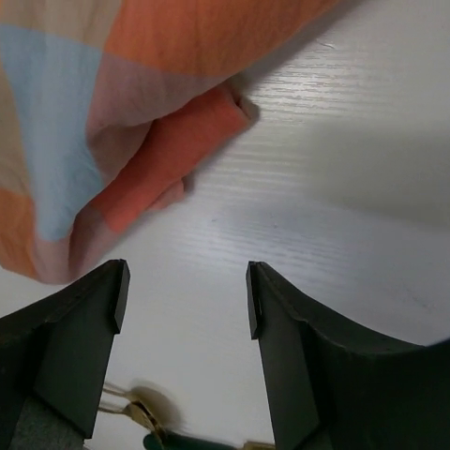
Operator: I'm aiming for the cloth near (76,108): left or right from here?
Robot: left
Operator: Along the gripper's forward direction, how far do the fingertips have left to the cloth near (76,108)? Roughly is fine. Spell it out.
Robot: two inches
